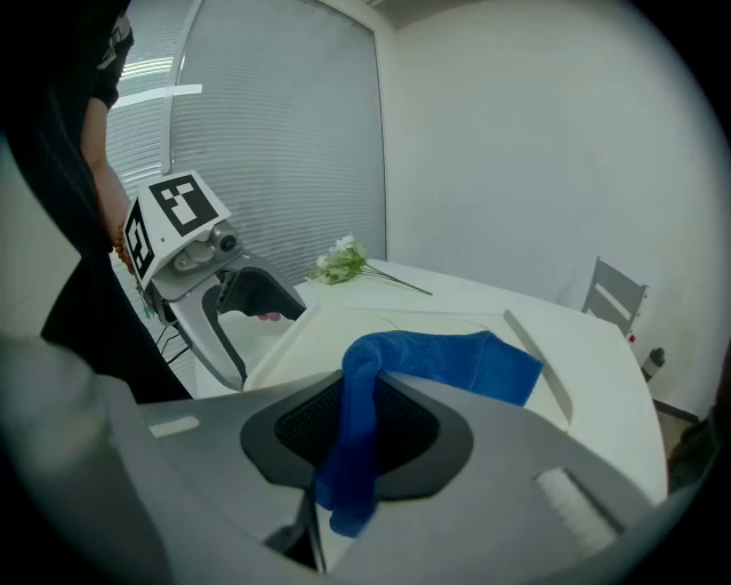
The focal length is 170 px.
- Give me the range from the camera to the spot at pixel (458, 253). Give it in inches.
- 37.8 in
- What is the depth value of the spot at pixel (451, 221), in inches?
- 36.1 in
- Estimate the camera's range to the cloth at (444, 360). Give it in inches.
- 4.5 in
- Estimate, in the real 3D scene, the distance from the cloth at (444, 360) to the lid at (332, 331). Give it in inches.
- 4.3 in
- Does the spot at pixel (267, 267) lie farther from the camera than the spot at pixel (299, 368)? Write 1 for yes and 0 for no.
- 1
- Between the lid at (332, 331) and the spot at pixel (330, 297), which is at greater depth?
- The spot at pixel (330, 297)
